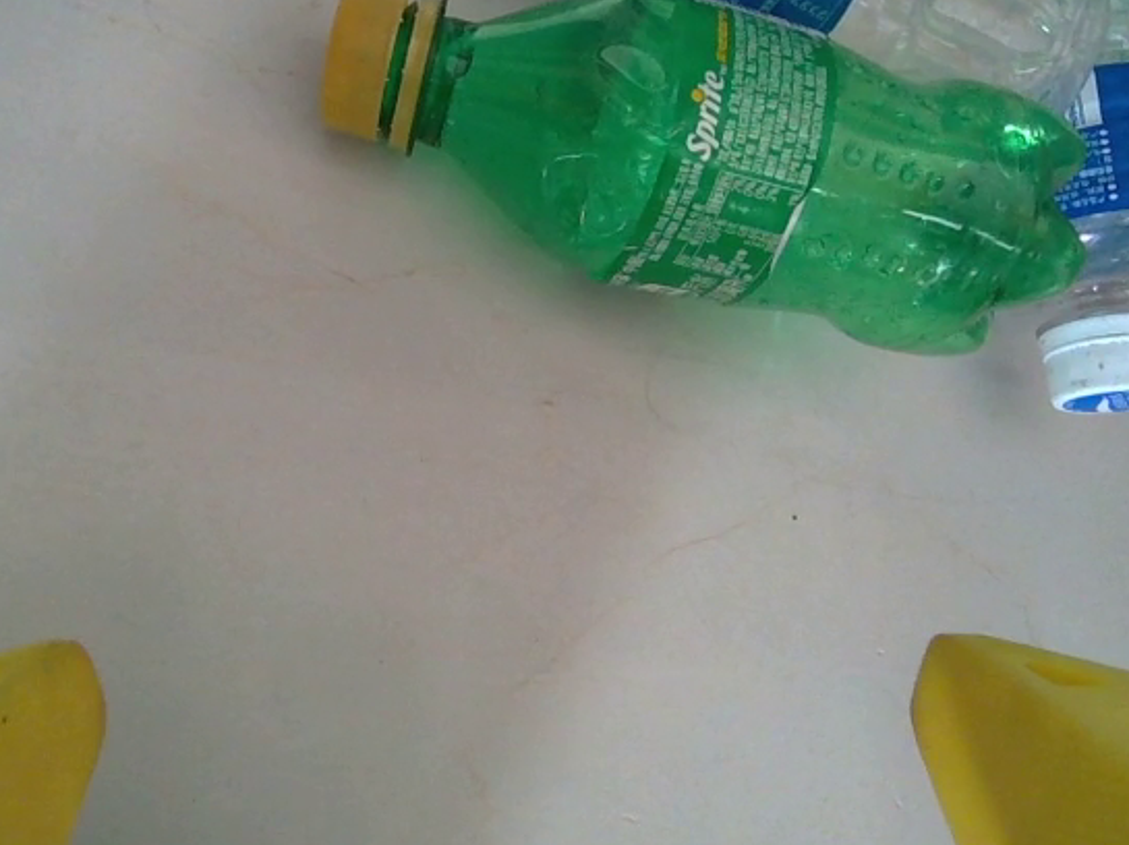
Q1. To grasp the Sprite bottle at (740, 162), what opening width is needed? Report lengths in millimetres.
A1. 55 mm

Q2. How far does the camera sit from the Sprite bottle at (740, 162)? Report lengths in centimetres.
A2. 14.9 cm

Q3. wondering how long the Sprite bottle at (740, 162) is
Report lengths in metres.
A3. 0.155 m

